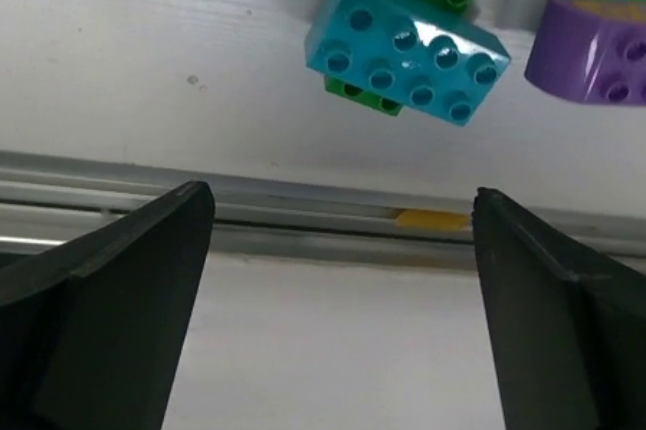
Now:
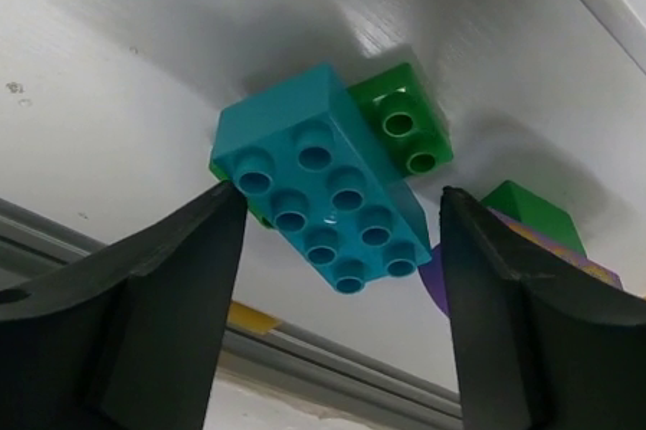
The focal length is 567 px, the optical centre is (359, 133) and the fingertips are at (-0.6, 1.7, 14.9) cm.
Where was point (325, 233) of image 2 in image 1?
[418, 79]
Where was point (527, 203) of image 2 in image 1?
out of view
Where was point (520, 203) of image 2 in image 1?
out of view
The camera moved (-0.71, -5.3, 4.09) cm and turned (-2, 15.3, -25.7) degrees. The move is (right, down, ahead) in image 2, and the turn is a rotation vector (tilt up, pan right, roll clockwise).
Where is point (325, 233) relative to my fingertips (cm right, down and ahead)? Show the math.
Same point in image 1: (418, 79)
Lens distortion: small
Corrected for the turn = (418, 79) rotated by (2, -15.3, 25.7) degrees = (293, 57)
Parallax in y = 57 - 233 = -176 px
Pixels from centre = 57 - 133 = -76 px
Depth = (focal length × move down - pixels from centre × move ahead) / parallax = (567 × (-5.3) - (-76) × 4.09) / (-176) = (-3005.1 - (-310.84)) / (-176) = -2694.26 / (-176) = 15.3 cm
Right of the camera = (x - centre x) × depth / focal length = (325 - 359) × 15.3 / 567 = -0.9 cm
Down from the camera = (y - centre y) × depth / focal length = (233 - 133) × 15.3 / 567 = 2.7 cm
From the fingertips = (right, down, depth) - fingertips = (-0.9, 2.7, 15.3) - (-0.6, 1.7, 14.9) = (-0.3, 1.0, 0.4) cm
Between the fingers? yes
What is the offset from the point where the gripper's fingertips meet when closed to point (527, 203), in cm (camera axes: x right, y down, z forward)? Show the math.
Same point in image 1: out of view, so can't triangulate
Depth by eye ≈ 18.0 cm
Right of the camera = (x - centre x) × depth / focal length = (527 - 359) × 18.0 / 567 = 5.3 cm
Down from the camera = (y - centre y) × depth / focal length = (203 - 133) × 18.0 / 567 = 2.2 cm
From the fingertips = (right, down, depth) - fingertips = (5.3, 2.2, 18.0) - (-0.6, 1.7, 14.9) = (5.9, 0.5, 3.1) cm
Between the fingers? no
